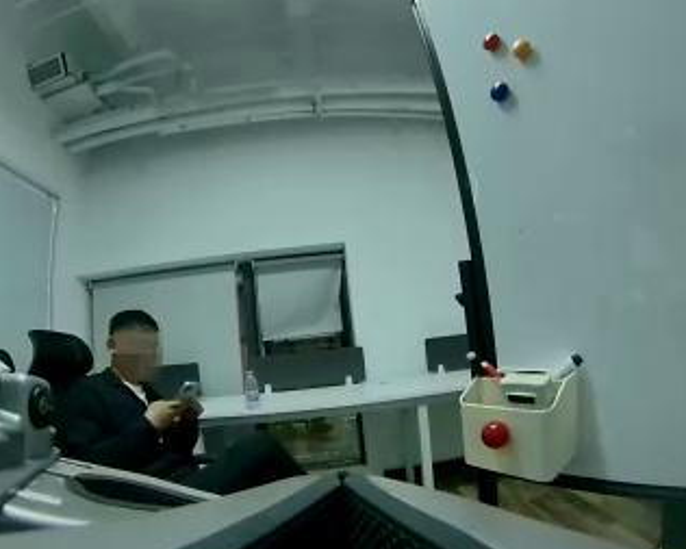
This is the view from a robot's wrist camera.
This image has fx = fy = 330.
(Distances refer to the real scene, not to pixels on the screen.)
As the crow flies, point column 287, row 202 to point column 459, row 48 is 205 cm.
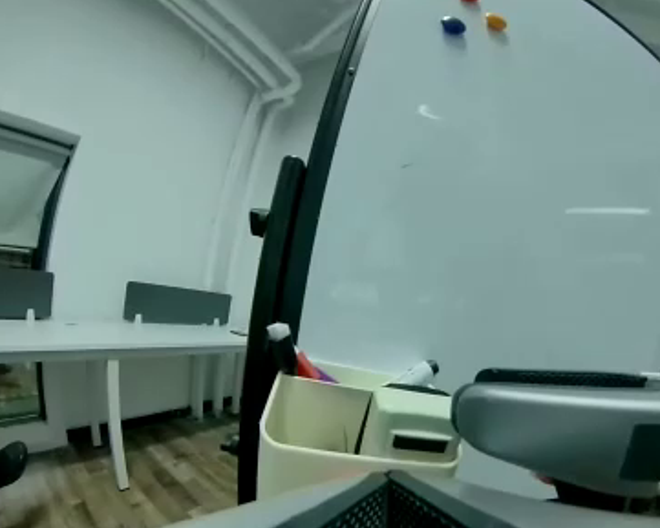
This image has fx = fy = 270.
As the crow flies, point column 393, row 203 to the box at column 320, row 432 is 20 cm.
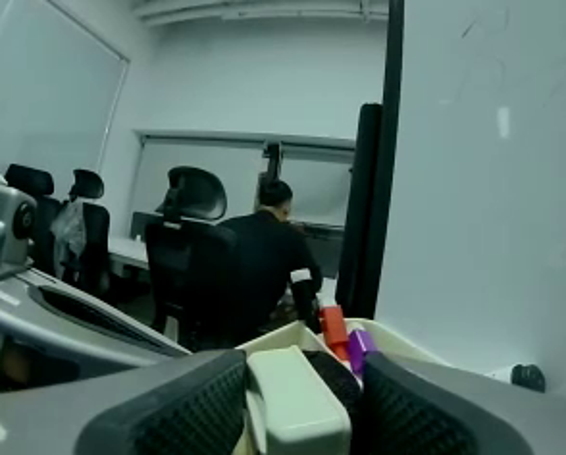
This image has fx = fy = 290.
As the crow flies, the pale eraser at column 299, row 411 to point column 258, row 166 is 236 cm.
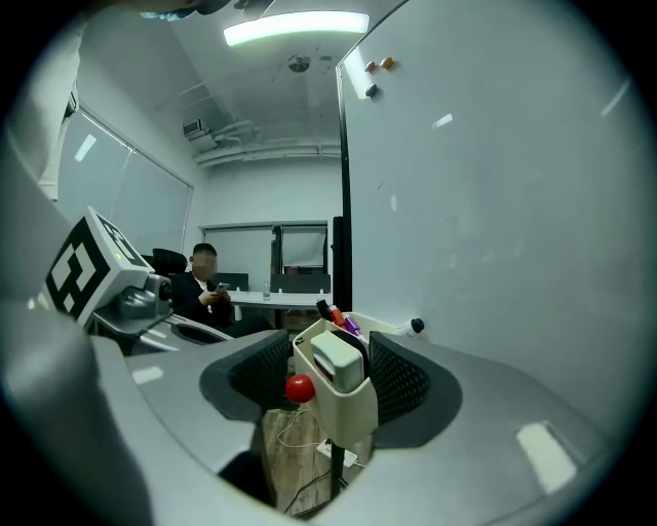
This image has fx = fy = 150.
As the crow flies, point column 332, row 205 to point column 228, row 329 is 196 cm.
